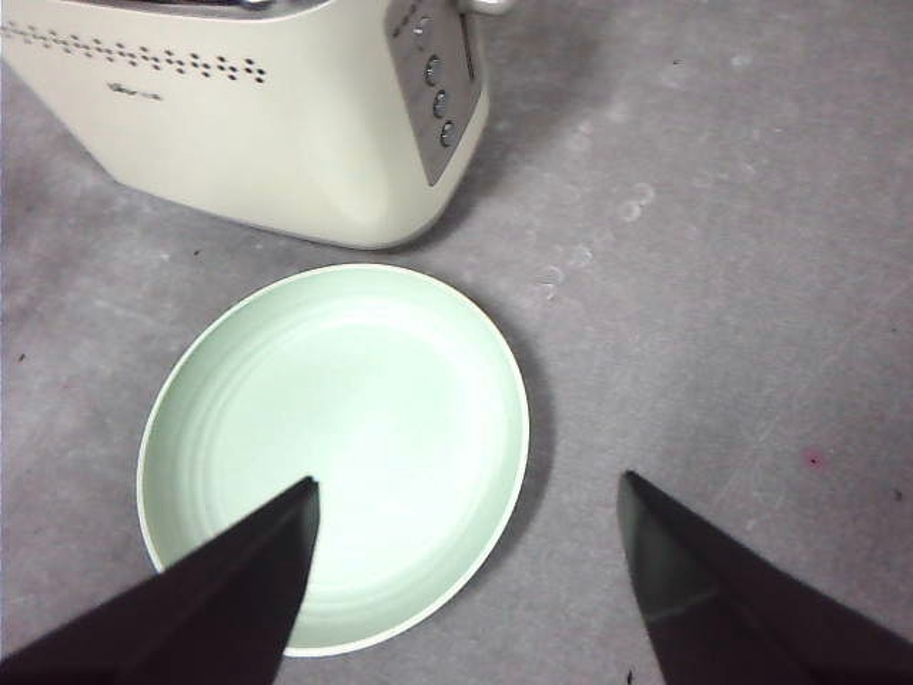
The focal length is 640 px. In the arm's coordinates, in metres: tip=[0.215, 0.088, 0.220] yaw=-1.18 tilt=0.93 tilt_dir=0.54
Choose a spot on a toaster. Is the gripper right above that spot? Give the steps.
Toaster: pixel (318, 120)
Going straight down, the gripper lands at: (550, 631)
Error right in the image: about -0.082 m
Error up in the image: about 0.196 m
Image right, in the arm's axes = (cos(yaw), sin(yaw)) = (cos(-1.18), sin(-1.18)) = (0.381, -0.925)
Image up, in the arm's axes = (-sin(yaw), cos(yaw)) = (0.925, 0.381)
Move = error right * image right + error up * image up = -0.082 * (0.381, -0.925) + 0.196 * (0.925, 0.381) = (0.150, 0.151) m
Target = tip + move = (0.215, 0.088) + (0.150, 0.151) = (0.365, 0.239) m
Length of the move = sqrt(0.150^2 + 0.151^2) = 0.213 m
Lined up (within 0.02 m)? 0.213 >= 0.02, so no
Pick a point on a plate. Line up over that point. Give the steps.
Plate: pixel (357, 377)
Going straight down, the gripper lands at: (550, 631)
Error right in the image: about -0.099 m
Error up in the image: about 0.130 m
Image right, in the arm's axes = (cos(yaw), sin(yaw)) = (cos(-1.18), sin(-1.18)) = (0.381, -0.925)
Image up, in the arm's axes = (-sin(yaw), cos(yaw)) = (0.925, 0.381)
Move = error right * image right + error up * image up = -0.099 * (0.381, -0.925) + 0.130 * (0.925, 0.381) = (0.083, 0.141) m
Target = tip + move = (0.215, 0.088) + (0.083, 0.141) = (0.298, 0.229) m
Length of the move = sqrt(0.083^2 + 0.141^2) = 0.164 m
Lined up already (within 0.02 m)? 0.164 >= 0.02, so no
